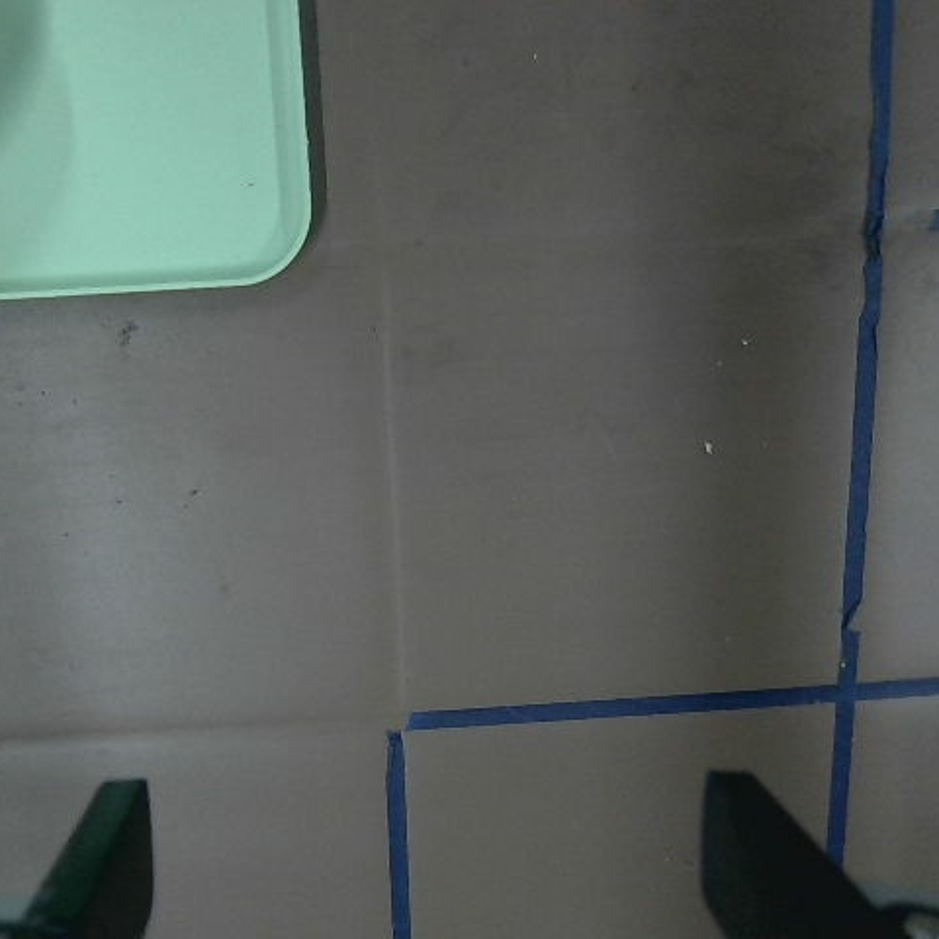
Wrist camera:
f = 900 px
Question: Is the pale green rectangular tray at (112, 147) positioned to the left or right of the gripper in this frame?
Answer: left

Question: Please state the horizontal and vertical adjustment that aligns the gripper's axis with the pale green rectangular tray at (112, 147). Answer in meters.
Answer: left by 0.123 m, up by 0.180 m

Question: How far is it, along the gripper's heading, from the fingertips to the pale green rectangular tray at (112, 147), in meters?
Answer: 0.268 m

